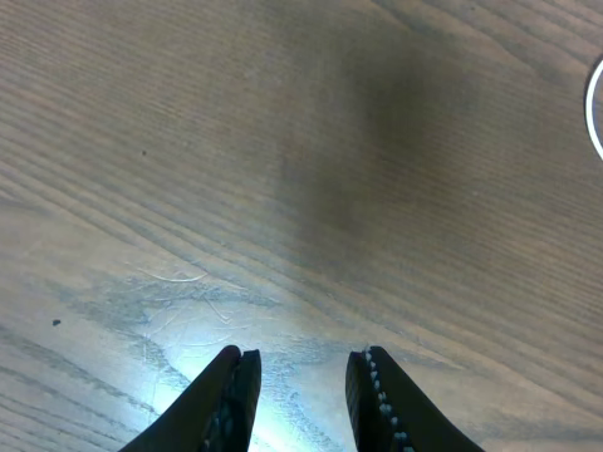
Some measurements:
If I'm looking through this camera, how far away is the spot at (x=466, y=52)?
Answer: Around 246 millimeters.
If I'm looking through this camera, how far away is the spot at (x=363, y=82)?
Answer: Around 241 millimeters.
If I'm looking through this camera, how far away is the spot at (x=59, y=261)?
Answer: Around 225 millimeters.
